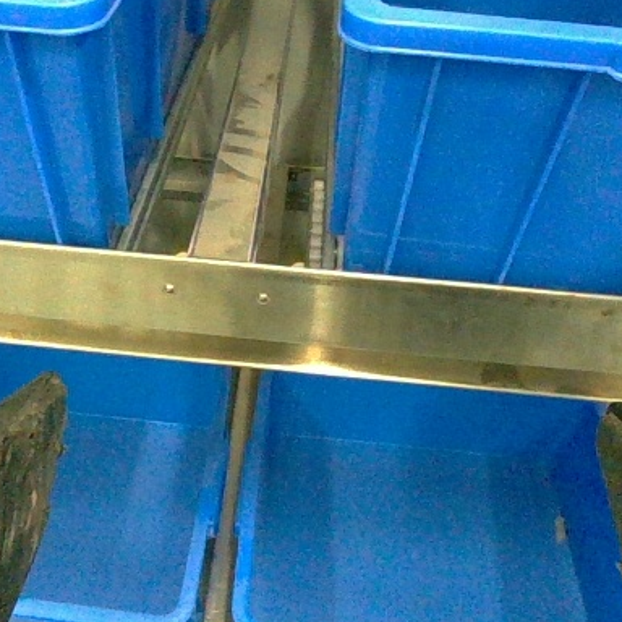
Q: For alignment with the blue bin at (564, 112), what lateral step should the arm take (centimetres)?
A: 12.3 cm to the right
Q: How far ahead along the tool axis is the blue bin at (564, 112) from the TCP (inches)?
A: 8.1 in
